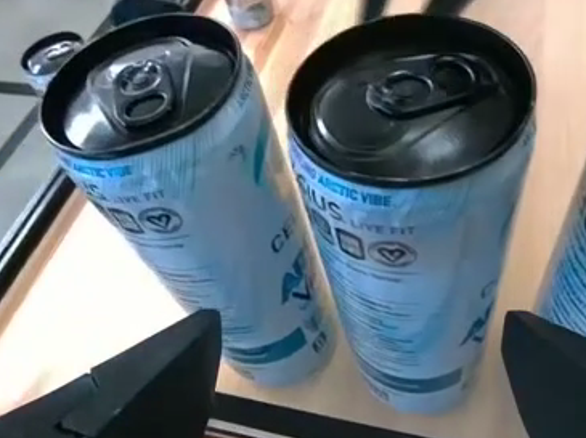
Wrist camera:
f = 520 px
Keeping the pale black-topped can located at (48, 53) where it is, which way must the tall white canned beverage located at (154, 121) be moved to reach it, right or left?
Left
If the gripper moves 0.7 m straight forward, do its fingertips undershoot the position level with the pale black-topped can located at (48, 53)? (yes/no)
No
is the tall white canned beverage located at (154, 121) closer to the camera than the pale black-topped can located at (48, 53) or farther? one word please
Closer
